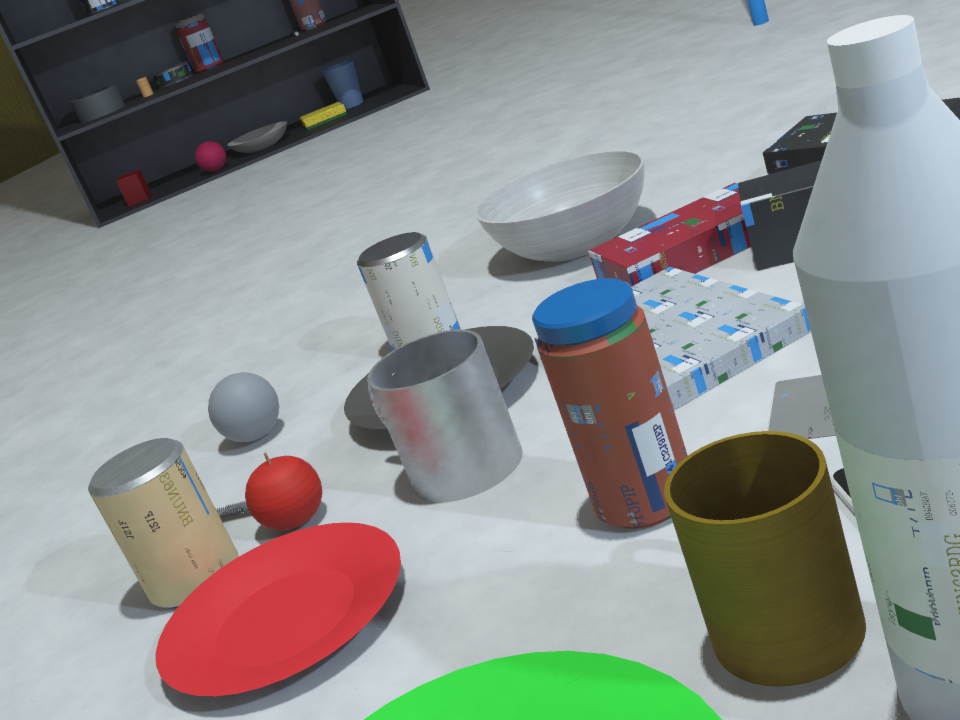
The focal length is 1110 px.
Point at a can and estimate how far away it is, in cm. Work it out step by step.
Pixel: (407, 288)
Edges: (373, 302), (441, 277)
Apparent span = √((441 - 373)² + (302 - 277)²) = 72 px
True span ≈ 7.1 cm
Distance from the camera = focal length × true span / apparent span = 1110 × 7.1 / 72 = 109.5 cm
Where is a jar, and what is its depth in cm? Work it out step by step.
Pixel: (611, 398)
Edges: (575, 284), (655, 524)
Apparent span = √((655 - 575)² + (524 - 284)²) = 253 px
True span ≈ 16.2 cm
Distance from the camera = focal length × true span / apparent span = 1110 × 16.2 / 253 = 71.1 cm
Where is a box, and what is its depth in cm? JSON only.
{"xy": [677, 240], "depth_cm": 106.4}
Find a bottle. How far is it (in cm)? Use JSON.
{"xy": [894, 341], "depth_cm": 40.8}
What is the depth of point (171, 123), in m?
2.649
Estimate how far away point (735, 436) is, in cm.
59.1
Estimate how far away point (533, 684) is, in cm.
60.5
